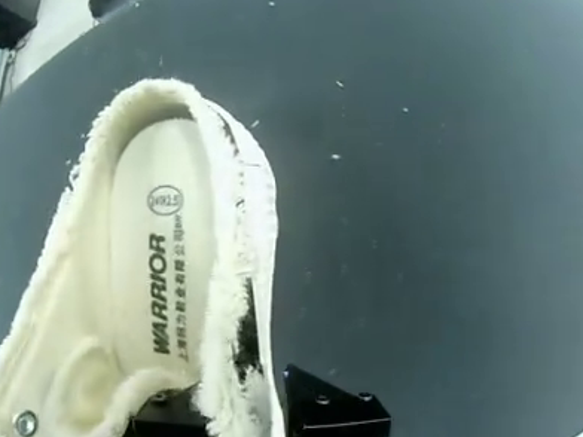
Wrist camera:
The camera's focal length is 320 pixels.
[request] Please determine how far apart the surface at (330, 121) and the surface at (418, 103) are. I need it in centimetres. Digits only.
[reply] 4.4
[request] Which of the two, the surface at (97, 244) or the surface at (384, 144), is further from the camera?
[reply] surface at (384, 144)
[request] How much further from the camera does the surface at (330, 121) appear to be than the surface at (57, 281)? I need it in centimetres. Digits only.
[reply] 5.6
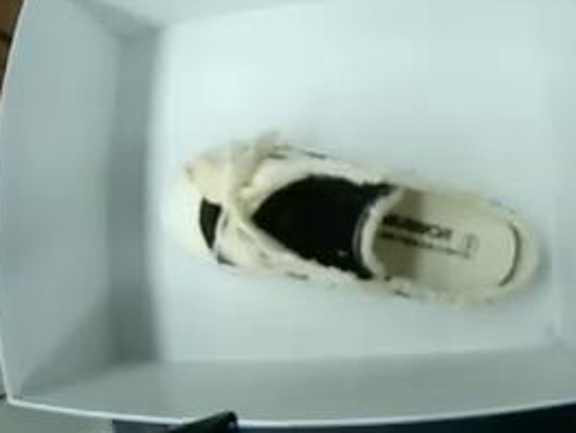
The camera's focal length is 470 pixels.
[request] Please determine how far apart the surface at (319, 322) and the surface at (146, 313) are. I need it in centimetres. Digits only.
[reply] 15.1
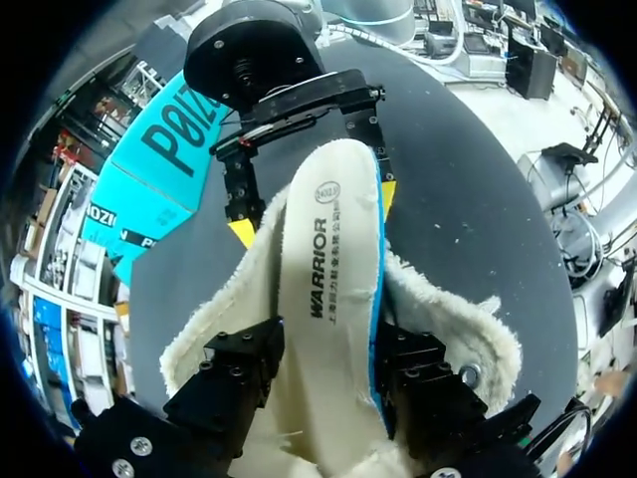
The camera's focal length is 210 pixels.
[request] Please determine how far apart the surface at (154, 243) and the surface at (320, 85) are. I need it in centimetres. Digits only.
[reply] 35.2
